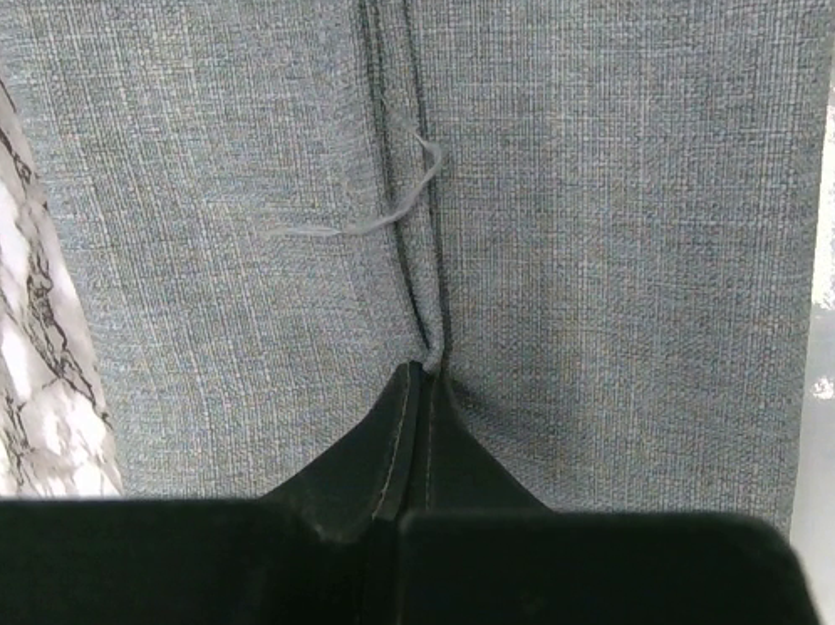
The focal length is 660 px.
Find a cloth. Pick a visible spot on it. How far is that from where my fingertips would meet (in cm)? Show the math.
Where the fingertips would meet: pixel (425, 392), depth ≈ 14.9 cm
Cloth: pixel (611, 66), depth ≈ 12.1 cm
Ahead = object depth − fingertip depth = 12.1 − 14.9 = -2.8 cm
Right of the fingertips ≈ 3.5 cm
Down from the fingertips ≈ -6.4 cm
Straight-line distance = √(ahead² + right² + down²) = √((-2.8)² + 3.5² + (-6.4)²) = 7.8 cm
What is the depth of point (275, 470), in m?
0.169
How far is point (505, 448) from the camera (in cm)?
15.1
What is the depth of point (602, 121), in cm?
12.4
